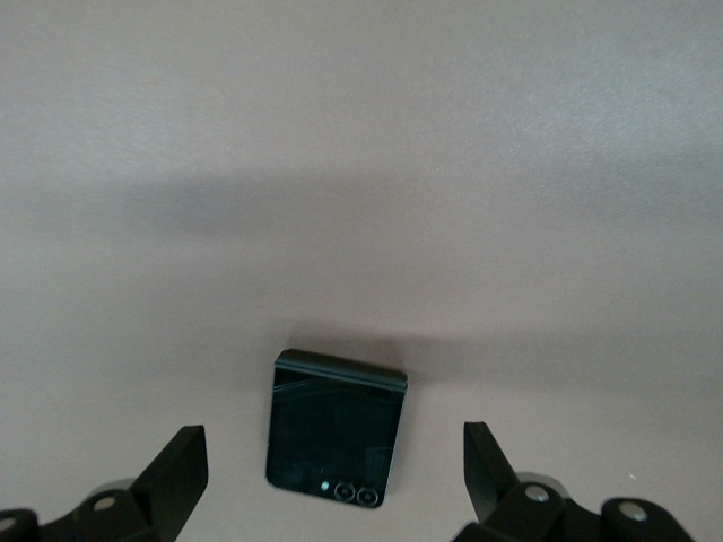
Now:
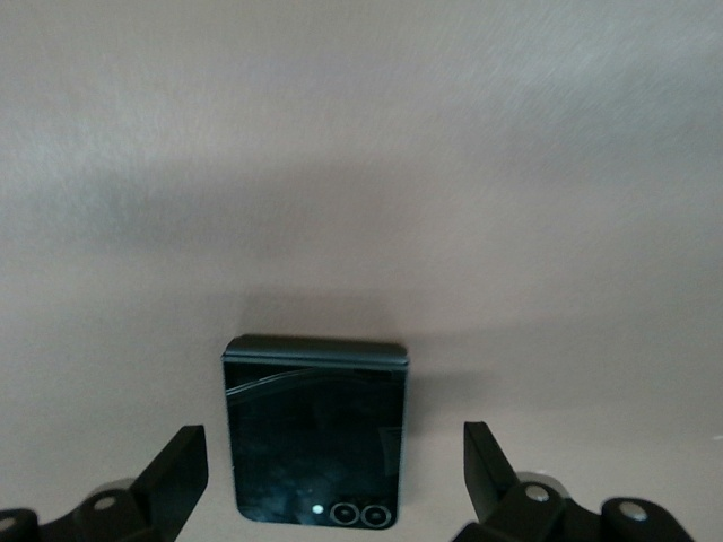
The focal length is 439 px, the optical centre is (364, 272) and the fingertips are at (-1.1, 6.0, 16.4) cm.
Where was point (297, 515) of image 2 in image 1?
[309, 487]
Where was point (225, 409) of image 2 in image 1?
[270, 401]
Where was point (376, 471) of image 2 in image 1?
[372, 463]
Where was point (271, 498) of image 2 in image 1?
[292, 472]
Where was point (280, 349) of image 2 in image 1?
[317, 363]
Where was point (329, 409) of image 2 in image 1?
[345, 412]
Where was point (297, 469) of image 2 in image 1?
[315, 453]
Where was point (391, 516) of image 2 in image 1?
[378, 498]
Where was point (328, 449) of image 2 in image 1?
[339, 442]
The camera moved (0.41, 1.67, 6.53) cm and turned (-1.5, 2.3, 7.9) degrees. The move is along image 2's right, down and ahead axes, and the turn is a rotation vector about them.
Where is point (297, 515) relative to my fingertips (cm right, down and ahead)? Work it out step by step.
Same point in image 1: (309, 487)
Lens distortion: small
Corrected for the turn = (309, 487) rotated by (1.5, -2.3, -7.9) degrees = (321, 481)
Disparity in y = 481 − 515 = -34 px
Pixels from centre = 481 − 272 = 209 px
Depth = (focal length × move down − pixels from centre × move ahead) / disparity = (439 × 1.67 − 209 × 6.53) / (-34) = (733.13 − 1364.77) / (-34) = -631.64 / (-34) = 18.6 cm
Right of the camera = (x − centre x) × depth / focal length = (297 − 364) × 18.6 / 439 = -2.8 cm
Down from the camera = (y − centre y) × depth / focal length = (515 − 272) × 18.6 / 439 = 10.3 cm
From the fingertips = (right, down, depth) − fingertips = (-2.8, 10.3, 18.6) − (-1.1, 6.0, 16.4) = (-1.7, 4.3, 2.2) cm
Would closing now pinch that exact spot? no
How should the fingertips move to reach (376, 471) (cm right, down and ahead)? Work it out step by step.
Same point in image 1: (372, 463)
Lens distortion: small
Corrected for the turn = (372, 463) rotated by (1.5, -2.3, -7.9) degrees = (380, 448)
Disparity in y = 448 − 471 = -23 px
Pixels from centre = 448 − 272 = 176 px
Depth = (focal length × move down − pixels from centre × move ahead) / disparity = (439 × 1.67 − 176 × 6.53) / (-23) = (733.13 − 1149.28) / (-23) = -416.15 / (-23) = 18.1 cm
Right of the camera = (x − centre x) × depth / focal length = (376 − 364) × 18.1 / 439 = 0.5 cm
Down from the camera = (y − centre y) × depth / focal length = (471 − 272) × 18.1 / 439 = 8.2 cm
From the fingertips = (right, down, depth) − fingertips = (0.5, 8.2, 18.1) − (-1.1, 6.0, 16.4) = (1.6, 2.2, 1.7) cm
Would closing now pinch that exact spot? no
